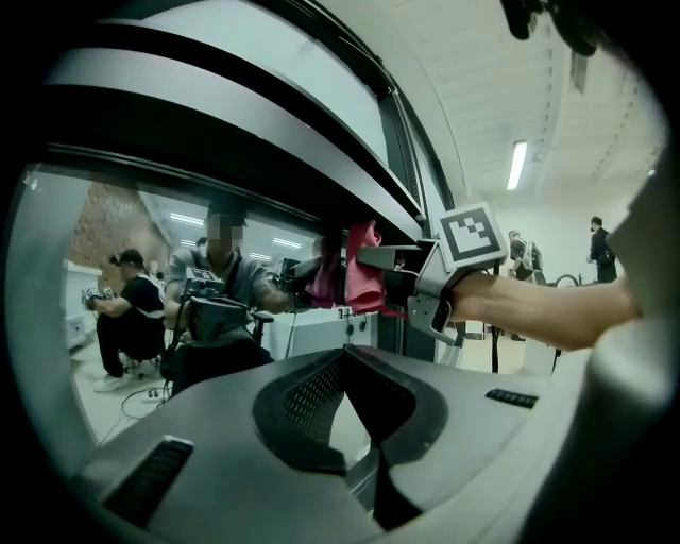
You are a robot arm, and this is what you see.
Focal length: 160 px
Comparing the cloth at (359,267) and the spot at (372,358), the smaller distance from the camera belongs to the spot at (372,358).
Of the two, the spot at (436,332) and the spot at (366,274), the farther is the spot at (366,274).
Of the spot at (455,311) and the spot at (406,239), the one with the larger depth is the spot at (406,239).
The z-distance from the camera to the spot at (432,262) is 16.5 cm.
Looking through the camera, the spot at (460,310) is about 16.8 cm away.
